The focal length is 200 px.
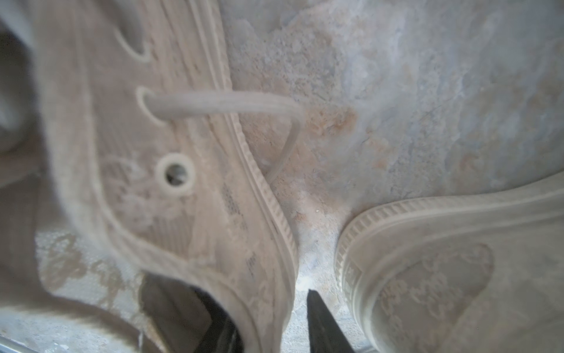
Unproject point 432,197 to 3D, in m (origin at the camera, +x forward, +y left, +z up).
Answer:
(0.128, -0.103, -0.006)

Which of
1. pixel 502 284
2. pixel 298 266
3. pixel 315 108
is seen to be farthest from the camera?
pixel 298 266

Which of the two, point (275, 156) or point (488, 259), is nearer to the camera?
point (488, 259)

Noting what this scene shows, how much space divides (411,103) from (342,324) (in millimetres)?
162

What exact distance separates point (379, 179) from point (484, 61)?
3.04 inches

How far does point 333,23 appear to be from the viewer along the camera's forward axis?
0.105 meters

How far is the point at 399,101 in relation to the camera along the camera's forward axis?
0.377 ft

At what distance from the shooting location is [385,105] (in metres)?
0.116

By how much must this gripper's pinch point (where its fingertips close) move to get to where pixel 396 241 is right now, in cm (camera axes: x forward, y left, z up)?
(0.9, -6.4, 2.4)

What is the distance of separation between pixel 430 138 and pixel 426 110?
16mm

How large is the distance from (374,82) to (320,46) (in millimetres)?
36

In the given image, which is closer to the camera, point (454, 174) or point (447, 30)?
point (447, 30)

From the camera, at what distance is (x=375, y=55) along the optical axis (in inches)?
4.27

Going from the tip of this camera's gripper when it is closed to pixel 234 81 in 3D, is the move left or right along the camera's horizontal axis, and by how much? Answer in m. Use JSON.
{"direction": "left", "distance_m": 0.023}

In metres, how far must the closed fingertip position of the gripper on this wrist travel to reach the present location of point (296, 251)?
0.048

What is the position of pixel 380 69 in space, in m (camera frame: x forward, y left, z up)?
(0.110, -0.060, 0.061)

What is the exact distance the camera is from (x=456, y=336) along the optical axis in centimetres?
7.3

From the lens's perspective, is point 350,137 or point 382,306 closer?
point 382,306

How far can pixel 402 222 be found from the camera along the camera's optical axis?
11.4 centimetres

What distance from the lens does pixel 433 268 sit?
8.7 cm

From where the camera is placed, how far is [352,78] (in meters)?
0.112

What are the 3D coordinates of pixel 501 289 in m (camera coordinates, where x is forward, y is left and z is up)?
(0.073, -0.085, -0.035)

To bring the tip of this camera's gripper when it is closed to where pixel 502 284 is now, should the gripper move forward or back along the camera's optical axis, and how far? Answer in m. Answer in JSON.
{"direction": "back", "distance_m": 0.022}

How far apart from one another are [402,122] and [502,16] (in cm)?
6.3

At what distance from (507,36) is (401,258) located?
12.2 cm

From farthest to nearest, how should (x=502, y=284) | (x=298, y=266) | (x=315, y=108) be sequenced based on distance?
(x=298, y=266)
(x=315, y=108)
(x=502, y=284)

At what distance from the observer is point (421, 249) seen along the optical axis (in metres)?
0.094
